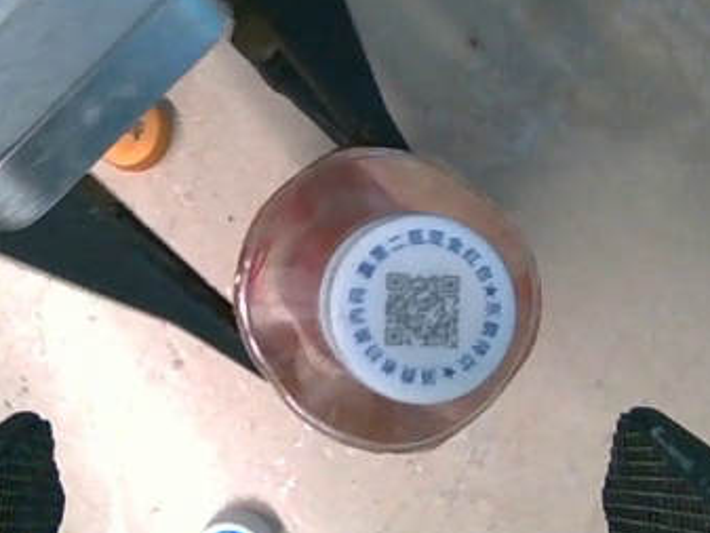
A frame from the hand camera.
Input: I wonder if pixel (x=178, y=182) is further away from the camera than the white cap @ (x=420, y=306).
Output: yes
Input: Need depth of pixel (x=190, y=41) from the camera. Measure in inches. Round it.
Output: It's roughly 4 inches from the lens.
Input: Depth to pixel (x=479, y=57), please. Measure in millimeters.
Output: Around 314 millimeters.
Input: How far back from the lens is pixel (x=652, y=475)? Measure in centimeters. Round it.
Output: Estimated at 9 centimeters.
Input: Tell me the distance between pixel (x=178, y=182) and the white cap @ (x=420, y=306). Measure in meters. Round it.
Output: Roughly 0.21 meters.
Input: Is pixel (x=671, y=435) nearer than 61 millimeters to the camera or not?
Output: no
